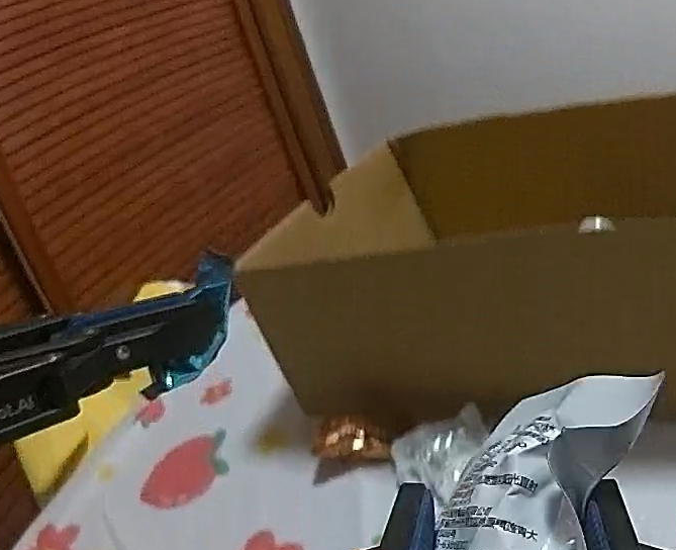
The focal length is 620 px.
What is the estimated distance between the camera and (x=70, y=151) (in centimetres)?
94.1

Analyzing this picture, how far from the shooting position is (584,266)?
0.880 ft

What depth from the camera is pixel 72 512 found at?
0.449 meters

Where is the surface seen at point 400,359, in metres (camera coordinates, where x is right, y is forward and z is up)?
(0.036, 0.359, -0.049)

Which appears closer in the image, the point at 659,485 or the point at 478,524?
the point at 478,524

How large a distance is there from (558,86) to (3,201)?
70.48 inches

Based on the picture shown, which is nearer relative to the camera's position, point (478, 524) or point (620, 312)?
point (478, 524)

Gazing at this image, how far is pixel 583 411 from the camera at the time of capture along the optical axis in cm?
10.7

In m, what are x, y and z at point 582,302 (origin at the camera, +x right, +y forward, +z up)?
(0.116, 0.280, -0.012)

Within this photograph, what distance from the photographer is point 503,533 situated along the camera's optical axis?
9.8cm

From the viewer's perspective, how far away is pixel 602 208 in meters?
0.479

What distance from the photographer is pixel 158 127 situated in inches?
43.33

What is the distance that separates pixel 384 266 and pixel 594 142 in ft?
0.796

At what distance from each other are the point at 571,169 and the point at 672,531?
0.323 m

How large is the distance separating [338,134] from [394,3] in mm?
605

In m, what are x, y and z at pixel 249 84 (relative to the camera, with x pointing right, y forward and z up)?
(-0.209, 1.314, 0.412)

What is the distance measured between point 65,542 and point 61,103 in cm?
74.0

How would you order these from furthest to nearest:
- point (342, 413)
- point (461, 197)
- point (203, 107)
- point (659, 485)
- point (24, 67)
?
point (203, 107) → point (24, 67) → point (461, 197) → point (342, 413) → point (659, 485)

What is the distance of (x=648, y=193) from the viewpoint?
1.480 feet

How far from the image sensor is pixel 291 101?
55.73 inches

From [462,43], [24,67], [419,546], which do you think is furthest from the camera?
[462,43]

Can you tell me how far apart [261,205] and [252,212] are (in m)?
0.035

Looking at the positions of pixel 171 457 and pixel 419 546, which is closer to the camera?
pixel 419 546
